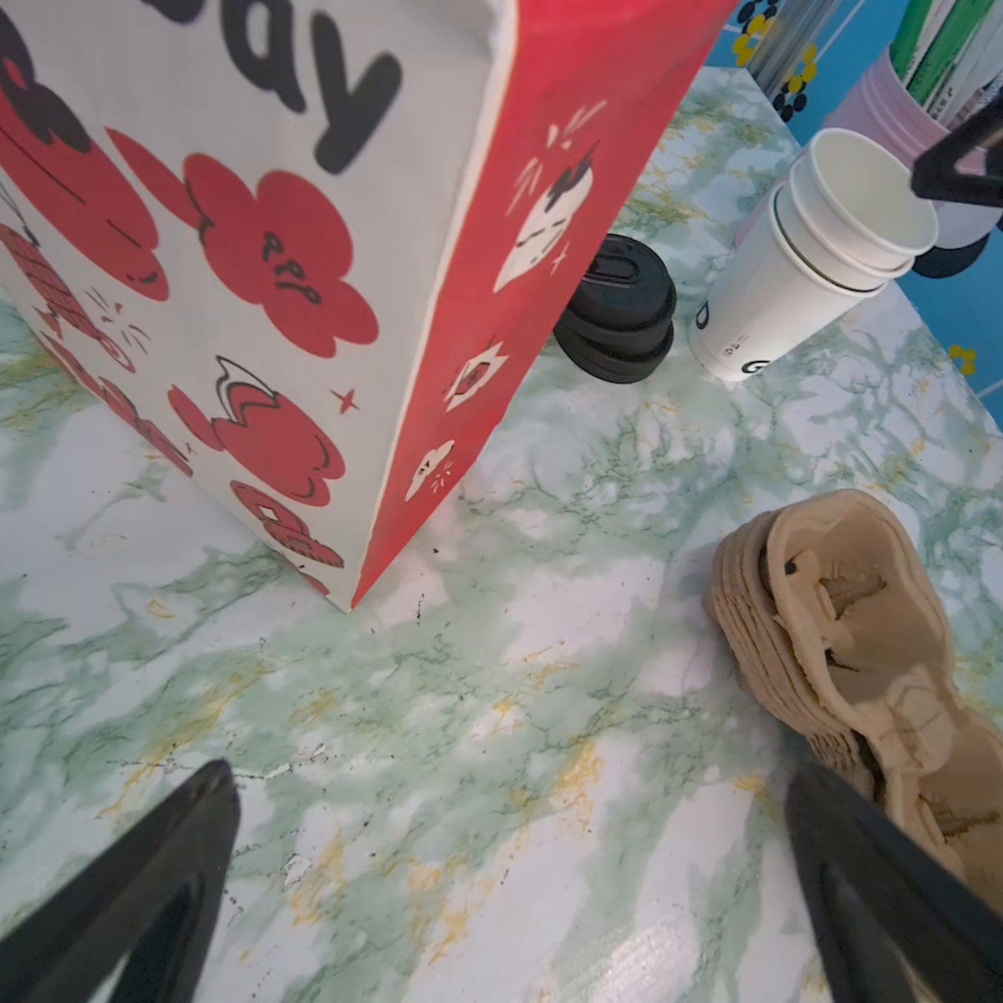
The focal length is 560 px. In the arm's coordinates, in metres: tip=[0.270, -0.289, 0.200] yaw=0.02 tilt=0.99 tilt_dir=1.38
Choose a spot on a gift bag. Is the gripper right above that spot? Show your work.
Gift bag: at (287, 206)
Going straight down, the gripper lands at: (373, 790)
Offset right in the picture ≈ -0.047 m
Offset up in the picture ≈ 0.081 m
Picture right, in the arm's axes = (cos(yaw), sin(yaw)) = (cos(0.02), sin(0.02)) = (1.000, 0.020)
Picture up, in the arm's axes = (-sin(yaw), cos(yaw)) = (-0.020, 1.000)
Move = offset right * picture right + offset up * picture up = -0.047 * (1.000, 0.020) + 0.081 * (-0.020, 1.000) = (-0.049, 0.080) m
Goal = tip + move = (0.270, -0.289) + (-0.049, 0.080) = (0.221, -0.209) m
Length of the move = sqrt((-0.049)^2 + 0.080^2) = 0.094 m
Lined up (within 0.02 m)? 0.094 >= 0.02, so no
